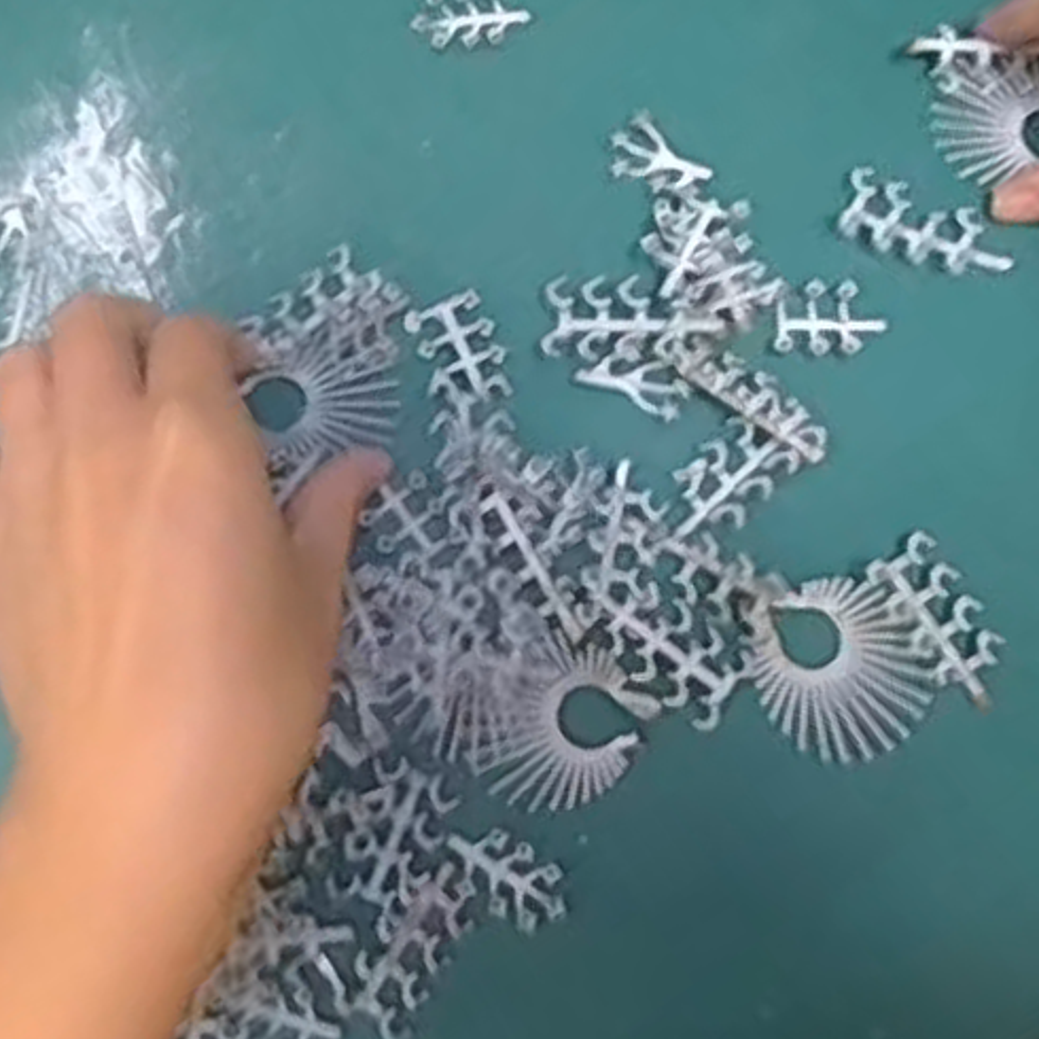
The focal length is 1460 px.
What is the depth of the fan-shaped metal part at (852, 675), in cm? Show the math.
Opposite edges: (746, 673), (932, 673)
True size ≈ 4.3 cm
Size in pixels = 932 - 746 = 186 px
Depth = focal length * true size / size in pixels = 1460 * 4.3 / 186 = 33.8 cm
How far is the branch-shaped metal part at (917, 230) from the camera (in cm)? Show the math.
Opposite edges: (844, 200), (1013, 263)
True size ≈ 4.5 cm
Size in pixels = sqrt((1013 - 844)^2 + (263 - 200)^2) = 180 px
Depth = focal length * true size / size in pixels = 1460 * 4.5 / 180 = 36.5 cm
